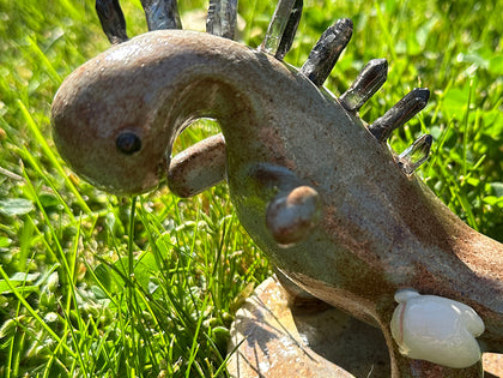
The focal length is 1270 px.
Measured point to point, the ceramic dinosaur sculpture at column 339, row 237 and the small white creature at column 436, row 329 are 3.1 centimeters apart.
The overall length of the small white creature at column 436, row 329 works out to 2.1 centimeters.
